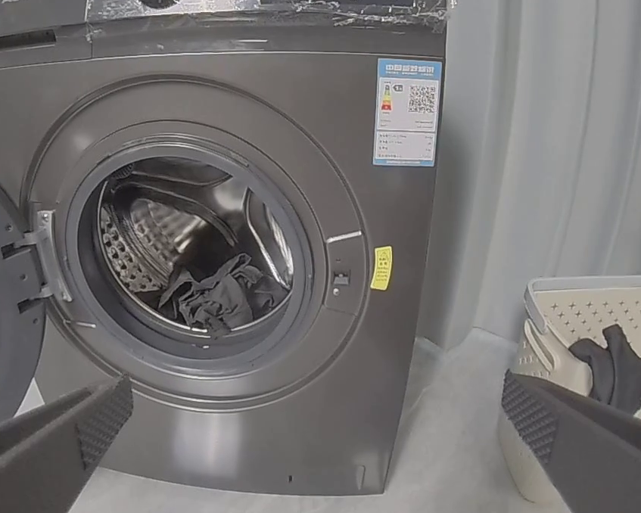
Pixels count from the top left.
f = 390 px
> How far is the dark clothes at (x=219, y=293) from me, looking through this camera? Tell me briefly.
0.602 metres.
> Estimate depth: the machine at (x=219, y=209). Tell me briefly.
I'd estimate 0.727 metres.
